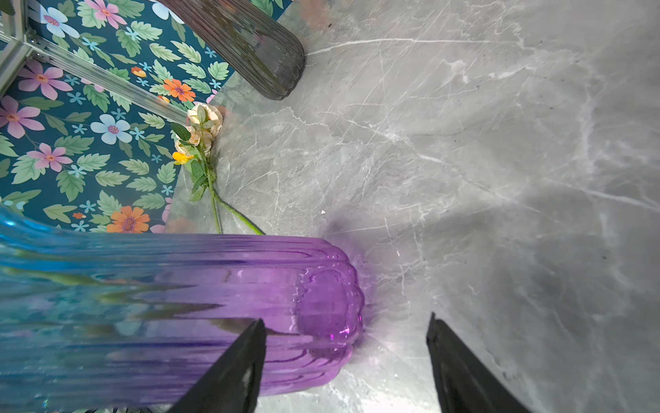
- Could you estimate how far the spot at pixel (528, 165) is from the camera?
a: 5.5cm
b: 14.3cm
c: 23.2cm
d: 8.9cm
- b: 14.3cm
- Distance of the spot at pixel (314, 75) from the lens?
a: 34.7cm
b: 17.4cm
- a: 34.7cm
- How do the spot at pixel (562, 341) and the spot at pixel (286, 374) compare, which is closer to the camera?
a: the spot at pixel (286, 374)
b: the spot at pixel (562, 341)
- b: the spot at pixel (562, 341)
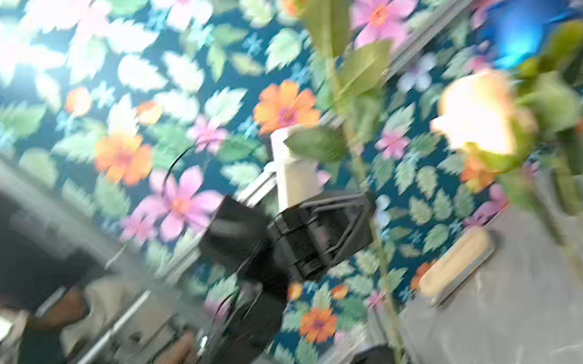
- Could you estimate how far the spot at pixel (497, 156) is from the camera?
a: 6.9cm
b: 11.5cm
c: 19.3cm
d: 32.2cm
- c: 19.3cm
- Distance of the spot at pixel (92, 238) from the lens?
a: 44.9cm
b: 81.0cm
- b: 81.0cm
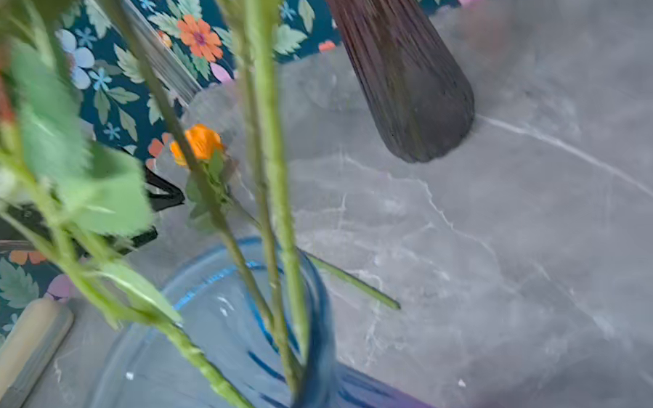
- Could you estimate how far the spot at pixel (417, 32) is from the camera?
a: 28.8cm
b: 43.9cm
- b: 43.9cm
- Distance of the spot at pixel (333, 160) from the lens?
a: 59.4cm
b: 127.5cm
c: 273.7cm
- a: 59.4cm
